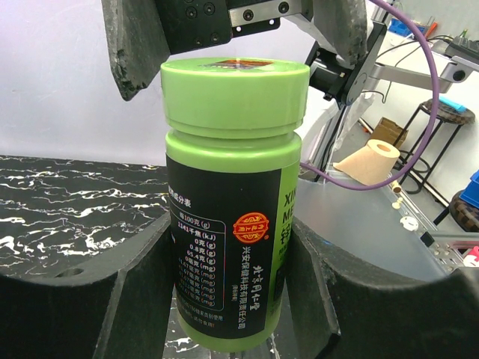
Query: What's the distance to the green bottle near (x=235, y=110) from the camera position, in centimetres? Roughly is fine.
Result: approximately 8 centimetres
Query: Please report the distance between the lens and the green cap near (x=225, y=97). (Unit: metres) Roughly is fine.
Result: approximately 0.08 metres
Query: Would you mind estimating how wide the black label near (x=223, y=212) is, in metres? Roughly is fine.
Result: approximately 0.04 metres
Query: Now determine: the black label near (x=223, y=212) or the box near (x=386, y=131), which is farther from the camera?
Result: the box
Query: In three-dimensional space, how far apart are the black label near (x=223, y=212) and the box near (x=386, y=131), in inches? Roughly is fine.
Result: approximately 117 inches
